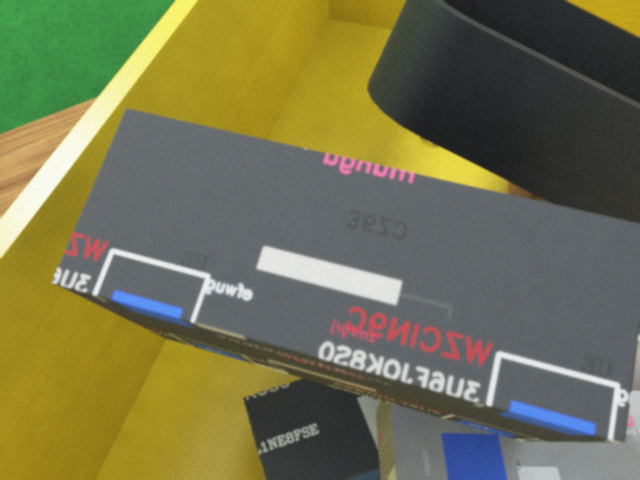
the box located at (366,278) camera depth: 17.2 cm
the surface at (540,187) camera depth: 27.6 cm
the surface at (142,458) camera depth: 33.8 cm
